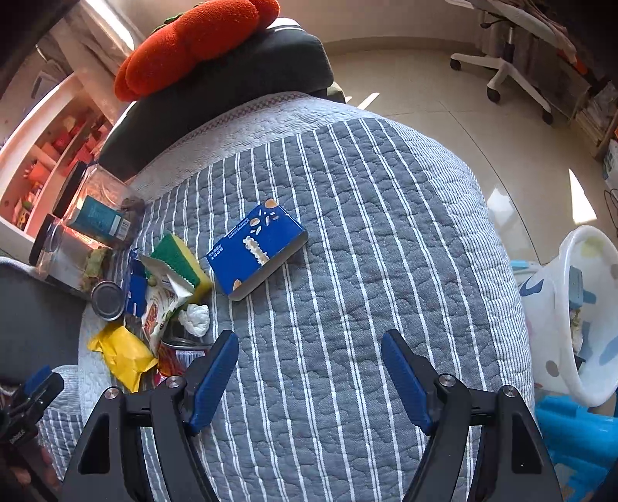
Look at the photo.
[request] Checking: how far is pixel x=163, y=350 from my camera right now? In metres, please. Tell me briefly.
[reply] Roughly 0.184 m from the viewpoint.
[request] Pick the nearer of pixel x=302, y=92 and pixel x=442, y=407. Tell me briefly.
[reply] Pixel x=442, y=407.
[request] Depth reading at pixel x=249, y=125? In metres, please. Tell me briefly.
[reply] It's about 0.313 m away.
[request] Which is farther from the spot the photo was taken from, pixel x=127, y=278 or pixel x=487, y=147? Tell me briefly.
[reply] Probably pixel x=487, y=147.
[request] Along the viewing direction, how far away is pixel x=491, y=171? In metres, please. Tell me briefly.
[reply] I'd say 0.483 m.
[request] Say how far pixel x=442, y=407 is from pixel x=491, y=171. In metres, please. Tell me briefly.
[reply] About 0.711 m.
